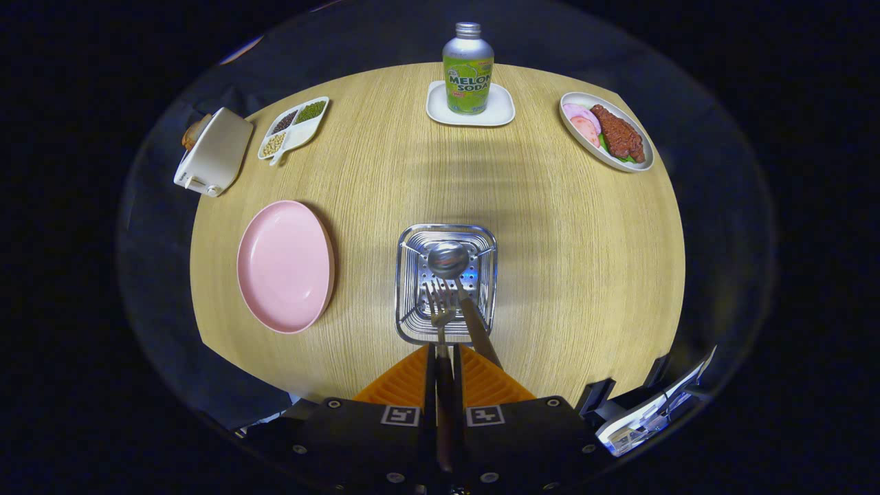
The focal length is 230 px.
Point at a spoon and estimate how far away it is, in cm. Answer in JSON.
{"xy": [448, 260], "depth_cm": 25.7}
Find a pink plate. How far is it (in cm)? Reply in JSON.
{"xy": [285, 265], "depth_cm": 27.3}
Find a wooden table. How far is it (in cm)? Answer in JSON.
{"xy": [584, 261], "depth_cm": 25.4}
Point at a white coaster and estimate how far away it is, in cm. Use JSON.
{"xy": [502, 110], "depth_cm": 27.1}
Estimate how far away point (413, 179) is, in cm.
27.8
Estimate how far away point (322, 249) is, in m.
0.266
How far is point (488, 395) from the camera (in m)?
0.079
